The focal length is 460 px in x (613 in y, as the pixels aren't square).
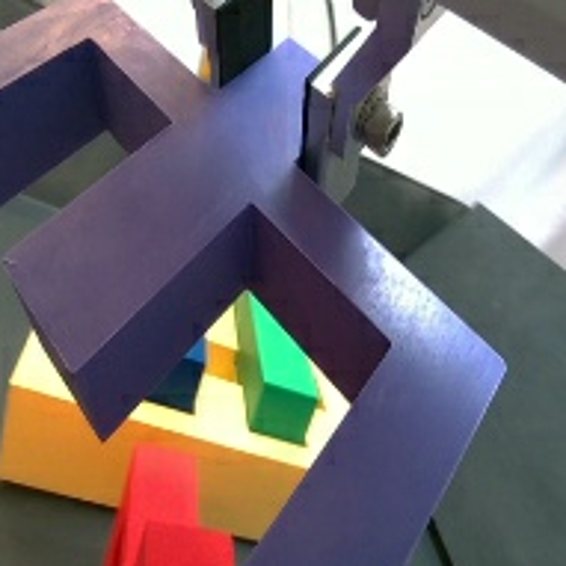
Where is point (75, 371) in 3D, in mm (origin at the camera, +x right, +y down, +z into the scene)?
(-57, 18, 125)

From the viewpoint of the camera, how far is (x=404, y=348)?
13.9cm

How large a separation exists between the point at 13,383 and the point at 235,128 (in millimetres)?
156

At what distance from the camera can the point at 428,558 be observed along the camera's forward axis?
14.03 inches

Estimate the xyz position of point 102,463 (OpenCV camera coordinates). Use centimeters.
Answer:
(-10.1, 7.6, 25.5)

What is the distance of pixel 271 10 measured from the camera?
184mm

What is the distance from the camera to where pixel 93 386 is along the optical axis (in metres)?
0.134

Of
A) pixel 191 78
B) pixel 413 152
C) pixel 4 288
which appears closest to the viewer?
pixel 191 78

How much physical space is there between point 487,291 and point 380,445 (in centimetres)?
41.1

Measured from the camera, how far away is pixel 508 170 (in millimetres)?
674

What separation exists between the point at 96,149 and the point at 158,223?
0.375 metres

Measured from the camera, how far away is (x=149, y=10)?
21.77 inches

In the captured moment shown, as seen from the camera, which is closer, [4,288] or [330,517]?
[330,517]

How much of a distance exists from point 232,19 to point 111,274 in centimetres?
8.7

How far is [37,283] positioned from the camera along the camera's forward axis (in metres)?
0.134

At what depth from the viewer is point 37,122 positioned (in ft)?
0.625

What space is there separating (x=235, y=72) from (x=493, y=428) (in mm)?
325

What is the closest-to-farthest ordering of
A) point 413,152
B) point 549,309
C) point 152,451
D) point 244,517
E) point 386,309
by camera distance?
point 386,309
point 152,451
point 244,517
point 549,309
point 413,152

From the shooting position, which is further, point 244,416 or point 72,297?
point 244,416

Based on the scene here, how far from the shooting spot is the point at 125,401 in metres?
0.152

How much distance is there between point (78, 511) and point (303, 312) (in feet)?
0.586

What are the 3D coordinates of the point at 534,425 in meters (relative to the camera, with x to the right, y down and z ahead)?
(0.200, 0.084, 0.382)

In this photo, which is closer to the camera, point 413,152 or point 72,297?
point 72,297
